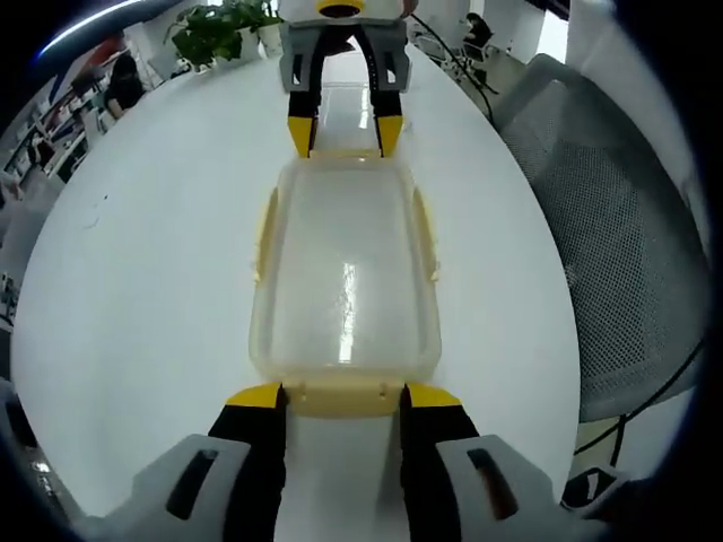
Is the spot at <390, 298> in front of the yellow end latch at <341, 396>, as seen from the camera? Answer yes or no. no
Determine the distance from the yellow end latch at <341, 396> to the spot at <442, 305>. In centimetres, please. 8.4 cm
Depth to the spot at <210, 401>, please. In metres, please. 0.116 m
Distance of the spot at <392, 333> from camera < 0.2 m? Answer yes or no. yes
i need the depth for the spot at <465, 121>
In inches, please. 9.9 in
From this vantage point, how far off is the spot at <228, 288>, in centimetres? 14.9 cm
